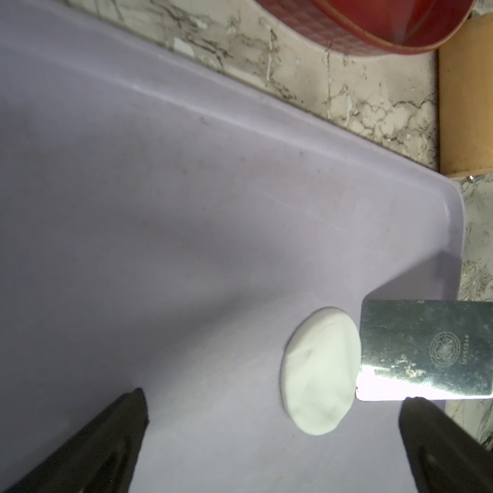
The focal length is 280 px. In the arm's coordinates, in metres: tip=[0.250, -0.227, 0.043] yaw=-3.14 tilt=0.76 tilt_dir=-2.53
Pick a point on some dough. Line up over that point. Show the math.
Dough: pixel (321, 365)
Where the gripper would land: (228, 373)
Error right in the picture ≈ 0.054 m
Error up in the picture ≈ -0.010 m (as if seen from straight overhead; perspective puts the point's pixel above the landing spot)
Picture right, in the arm's axes = (cos(yaw), sin(yaw)) = (cos(-3.14), sin(-3.14)) = (-1.000, -0.002)
Picture up, in the arm's axes = (-sin(yaw), cos(yaw)) = (0.002, -1.000)
Move = error right × picture right + error up × picture up = 0.054 × (-1.000, -0.002) + (-0.010) × (0.002, -1.000) = (-0.054, 0.010) m
New position = tip + move = (0.250, -0.227) + (-0.054, 0.010) = (0.196, -0.217) m
Distance to move = √((-0.054)² + 0.010²) = 0.055 m
Lined up before moving (within 0.02 m)? 0.055 ≥ 0.02, so no
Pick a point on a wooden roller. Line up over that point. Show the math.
Wooden roller: pixel (474, 55)
Where the gripper would land: (228, 373)
Error right in the picture ≈ 0.171 m
Error up in the picture ≈ 0.169 m
Picture right, in the arm's axes = (cos(yaw), sin(yaw)) = (cos(-3.14), sin(-3.14)) = (-1.000, -0.002)
Picture up, in the arm's axes = (-sin(yaw), cos(yaw)) = (0.002, -1.000)
Move = error right × picture right + error up × picture up = 0.171 × (-1.000, -0.002) + 0.169 × (0.002, -1.000) = (-0.171, -0.169) m
New position = tip + move = (0.250, -0.227) + (-0.171, -0.169) = (0.079, -0.396) m
Distance to move = √((-0.171)² + (-0.169)²) = 0.240 m
Lined up before moving (within 0.02 m)? 0.240 ≥ 0.02, so no
